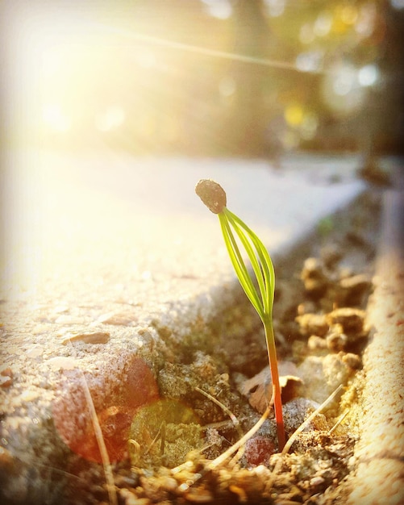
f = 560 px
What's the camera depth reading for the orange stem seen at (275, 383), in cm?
11

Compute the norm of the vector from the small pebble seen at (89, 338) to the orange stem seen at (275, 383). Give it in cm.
4

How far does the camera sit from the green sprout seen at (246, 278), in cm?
11

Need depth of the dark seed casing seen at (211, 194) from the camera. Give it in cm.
10

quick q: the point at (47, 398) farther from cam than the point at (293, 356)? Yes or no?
no

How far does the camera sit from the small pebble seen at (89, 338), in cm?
12

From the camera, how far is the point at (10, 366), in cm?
11

